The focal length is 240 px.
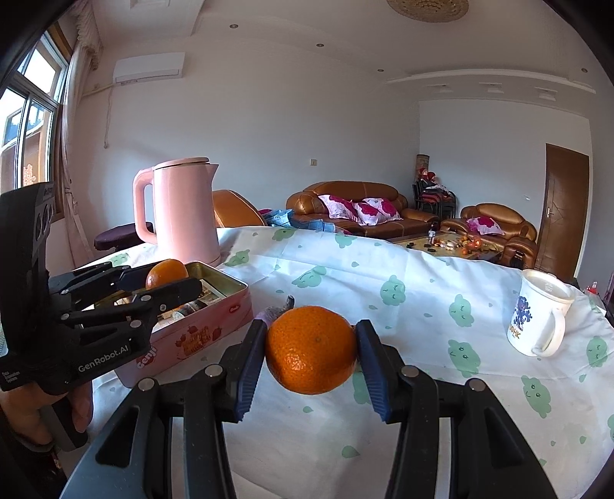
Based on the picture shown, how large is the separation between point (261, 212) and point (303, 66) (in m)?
2.176

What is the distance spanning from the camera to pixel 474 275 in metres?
0.331

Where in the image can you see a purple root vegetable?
(276, 311)

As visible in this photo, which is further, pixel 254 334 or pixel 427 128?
pixel 427 128

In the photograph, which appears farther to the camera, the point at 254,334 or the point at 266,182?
the point at 266,182

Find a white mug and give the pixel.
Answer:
(539,319)

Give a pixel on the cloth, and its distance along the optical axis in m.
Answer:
[384, 292], 0.373 m

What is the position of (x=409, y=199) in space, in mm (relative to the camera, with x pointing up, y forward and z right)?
(1217, 4026, 1867)

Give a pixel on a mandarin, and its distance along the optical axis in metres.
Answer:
(311,355), 0.099 metres

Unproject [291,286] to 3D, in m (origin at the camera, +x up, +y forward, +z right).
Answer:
(-0.037, 0.400, -0.031)

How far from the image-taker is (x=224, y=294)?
350 mm

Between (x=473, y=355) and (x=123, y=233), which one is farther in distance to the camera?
(x=123, y=233)

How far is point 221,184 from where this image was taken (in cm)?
235.6

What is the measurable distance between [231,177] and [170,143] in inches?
31.67

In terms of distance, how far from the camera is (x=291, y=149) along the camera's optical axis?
2666mm

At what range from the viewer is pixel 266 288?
0.386 meters

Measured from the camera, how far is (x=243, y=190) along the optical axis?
99.03 inches

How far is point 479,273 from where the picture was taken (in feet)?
1.084

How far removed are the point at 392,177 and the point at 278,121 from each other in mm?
2223

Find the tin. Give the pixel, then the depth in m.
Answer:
(200, 338), 0.235 m

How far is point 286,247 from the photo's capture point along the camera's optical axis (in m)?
0.476

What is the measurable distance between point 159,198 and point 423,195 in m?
4.039
